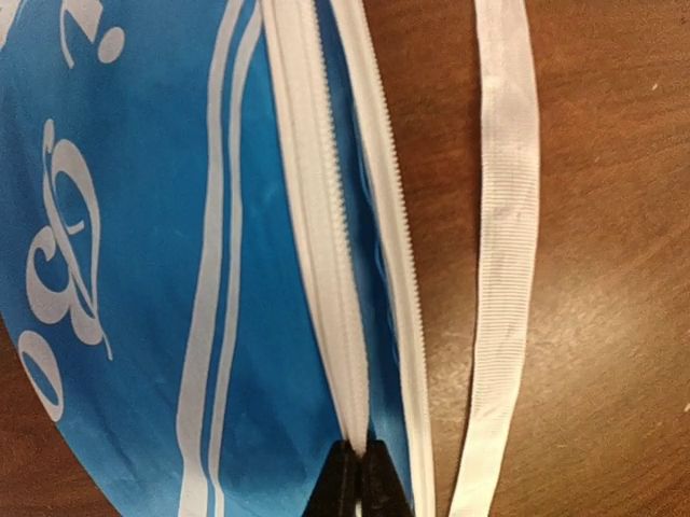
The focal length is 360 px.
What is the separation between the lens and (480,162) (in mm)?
111

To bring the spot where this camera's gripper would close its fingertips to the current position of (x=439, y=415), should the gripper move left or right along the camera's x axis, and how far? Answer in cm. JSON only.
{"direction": "right", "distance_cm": 3.0}

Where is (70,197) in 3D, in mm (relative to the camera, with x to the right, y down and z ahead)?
(-117, -30, 116)

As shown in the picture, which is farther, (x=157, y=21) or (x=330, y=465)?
(x=157, y=21)

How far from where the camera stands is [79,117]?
0.110 meters

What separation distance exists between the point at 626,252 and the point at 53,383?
10.14 inches

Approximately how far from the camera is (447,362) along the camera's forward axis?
0.395 ft

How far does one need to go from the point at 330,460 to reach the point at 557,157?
0.394 feet

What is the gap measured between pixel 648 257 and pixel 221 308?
169 millimetres

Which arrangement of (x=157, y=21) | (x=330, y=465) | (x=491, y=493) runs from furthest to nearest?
(x=491, y=493) > (x=157, y=21) > (x=330, y=465)

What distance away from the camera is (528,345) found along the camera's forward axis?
0.120 m

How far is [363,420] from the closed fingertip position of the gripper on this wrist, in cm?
1.2

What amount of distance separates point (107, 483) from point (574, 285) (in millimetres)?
231

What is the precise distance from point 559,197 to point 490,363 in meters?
0.064

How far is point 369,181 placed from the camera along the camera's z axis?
0.107m

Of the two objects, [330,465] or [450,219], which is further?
[450,219]

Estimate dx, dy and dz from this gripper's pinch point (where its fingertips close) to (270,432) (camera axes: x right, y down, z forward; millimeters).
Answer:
(-33, 10, 34)

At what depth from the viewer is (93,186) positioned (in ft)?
0.380

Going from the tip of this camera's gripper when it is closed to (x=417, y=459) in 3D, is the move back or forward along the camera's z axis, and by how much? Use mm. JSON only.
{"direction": "forward", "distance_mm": 28}

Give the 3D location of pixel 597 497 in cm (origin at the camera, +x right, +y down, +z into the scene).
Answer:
(12.5, 11.7, 13.2)

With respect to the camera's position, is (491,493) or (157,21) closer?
(157,21)

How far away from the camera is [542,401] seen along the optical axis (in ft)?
0.405

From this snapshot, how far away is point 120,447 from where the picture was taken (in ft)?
0.430

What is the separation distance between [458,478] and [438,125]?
0.134 m

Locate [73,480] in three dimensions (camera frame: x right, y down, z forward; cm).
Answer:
(-15.1, 11.4, 13.2)

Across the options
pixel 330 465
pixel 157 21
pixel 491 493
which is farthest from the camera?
pixel 491 493

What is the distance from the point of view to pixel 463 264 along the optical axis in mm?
116
